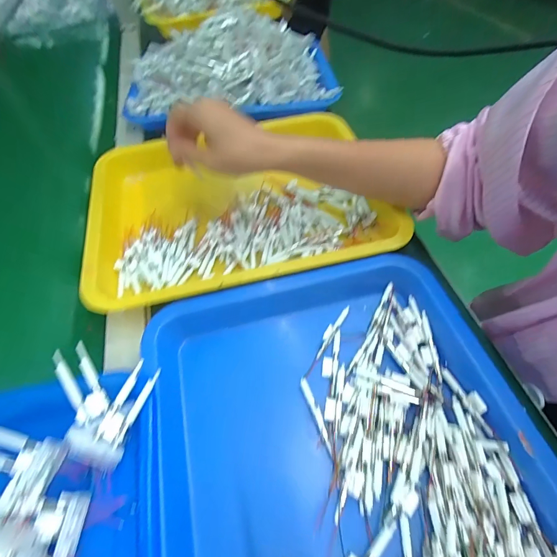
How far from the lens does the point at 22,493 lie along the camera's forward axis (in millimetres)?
218

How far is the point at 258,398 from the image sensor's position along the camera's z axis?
12.26 inches

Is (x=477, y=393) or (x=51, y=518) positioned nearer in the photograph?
(x=51, y=518)

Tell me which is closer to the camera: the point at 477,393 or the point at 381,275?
the point at 477,393

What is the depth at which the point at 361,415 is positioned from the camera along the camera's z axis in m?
0.26

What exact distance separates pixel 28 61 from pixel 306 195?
928mm

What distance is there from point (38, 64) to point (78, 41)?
116 mm

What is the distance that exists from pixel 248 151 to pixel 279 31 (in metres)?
0.36

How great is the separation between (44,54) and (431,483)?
120.8cm

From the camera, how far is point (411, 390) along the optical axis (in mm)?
271

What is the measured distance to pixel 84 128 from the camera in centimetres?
97.9

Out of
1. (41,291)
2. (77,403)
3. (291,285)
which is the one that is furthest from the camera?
(41,291)

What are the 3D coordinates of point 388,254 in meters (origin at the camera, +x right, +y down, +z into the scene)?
(0.106, -0.023, 0.333)

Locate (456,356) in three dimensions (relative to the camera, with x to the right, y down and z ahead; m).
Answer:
(0.146, 0.064, 0.283)

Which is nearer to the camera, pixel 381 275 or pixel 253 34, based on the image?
pixel 381 275

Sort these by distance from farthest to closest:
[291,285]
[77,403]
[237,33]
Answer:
1. [237,33]
2. [291,285]
3. [77,403]

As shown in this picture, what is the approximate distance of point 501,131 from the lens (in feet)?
0.80

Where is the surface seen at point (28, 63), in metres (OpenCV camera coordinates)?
(-0.634, -0.544, 0.877)

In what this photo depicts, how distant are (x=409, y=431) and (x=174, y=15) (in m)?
0.72

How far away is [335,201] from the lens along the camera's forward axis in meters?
0.42

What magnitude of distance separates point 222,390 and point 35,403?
0.458ft

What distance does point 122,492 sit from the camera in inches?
9.16

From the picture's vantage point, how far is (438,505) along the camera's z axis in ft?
0.74
